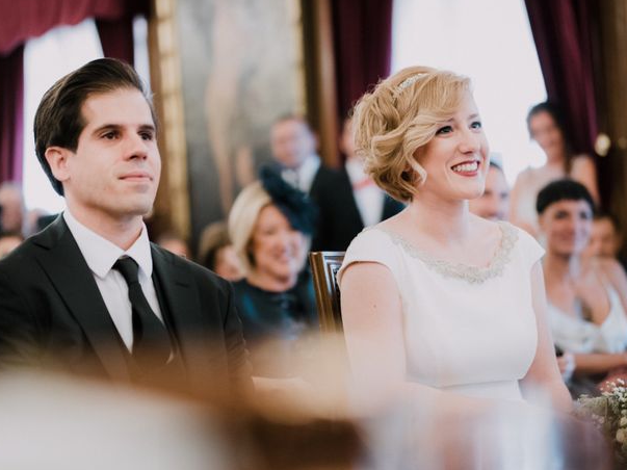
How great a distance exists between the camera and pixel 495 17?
6817mm

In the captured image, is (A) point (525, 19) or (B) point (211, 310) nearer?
(B) point (211, 310)

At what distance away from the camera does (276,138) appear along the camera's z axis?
6.14 meters

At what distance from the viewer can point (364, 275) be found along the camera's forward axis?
2071 mm

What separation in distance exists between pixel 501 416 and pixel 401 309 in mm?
1775

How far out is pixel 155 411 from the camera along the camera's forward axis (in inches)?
11.8

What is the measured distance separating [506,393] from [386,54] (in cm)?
537

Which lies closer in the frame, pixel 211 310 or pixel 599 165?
pixel 211 310

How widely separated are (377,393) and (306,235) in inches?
141

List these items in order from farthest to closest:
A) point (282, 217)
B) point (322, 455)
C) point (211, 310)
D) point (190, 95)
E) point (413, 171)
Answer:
point (190, 95) → point (282, 217) → point (413, 171) → point (211, 310) → point (322, 455)

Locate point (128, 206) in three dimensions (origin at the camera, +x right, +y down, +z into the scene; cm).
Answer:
(-24, -4, 126)

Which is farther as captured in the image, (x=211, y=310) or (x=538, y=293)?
(x=538, y=293)

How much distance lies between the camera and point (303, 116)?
7.34 m

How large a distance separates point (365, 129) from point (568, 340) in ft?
7.34

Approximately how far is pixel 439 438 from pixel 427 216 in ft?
6.28

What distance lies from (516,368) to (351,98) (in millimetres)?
5299

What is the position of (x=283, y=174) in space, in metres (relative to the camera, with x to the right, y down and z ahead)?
(-0.19, -0.39, 6.21)

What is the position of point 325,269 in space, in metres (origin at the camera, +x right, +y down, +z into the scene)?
(0.03, 0.08, 2.14)

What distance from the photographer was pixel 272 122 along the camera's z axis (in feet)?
24.7

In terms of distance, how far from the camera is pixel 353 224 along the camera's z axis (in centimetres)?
534

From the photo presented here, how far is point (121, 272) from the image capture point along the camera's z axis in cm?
133

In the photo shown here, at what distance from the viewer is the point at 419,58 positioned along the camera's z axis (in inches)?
284

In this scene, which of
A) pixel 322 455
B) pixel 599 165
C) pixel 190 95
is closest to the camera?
pixel 322 455
